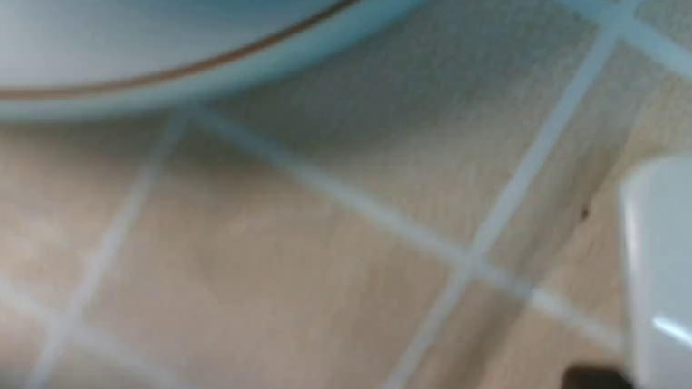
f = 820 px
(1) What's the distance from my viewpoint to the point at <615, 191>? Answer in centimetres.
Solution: Roughly 11.4 centimetres
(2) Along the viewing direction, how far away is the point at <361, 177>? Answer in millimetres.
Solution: Roughly 119 millimetres
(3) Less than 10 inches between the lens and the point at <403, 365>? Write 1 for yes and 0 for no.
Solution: 1
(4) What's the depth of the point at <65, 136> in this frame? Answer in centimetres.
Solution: Roughly 12.3 centimetres
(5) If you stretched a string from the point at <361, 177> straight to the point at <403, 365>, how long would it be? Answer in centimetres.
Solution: Roughly 2.9 centimetres
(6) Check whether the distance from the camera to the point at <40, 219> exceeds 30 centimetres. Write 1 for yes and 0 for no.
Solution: 0
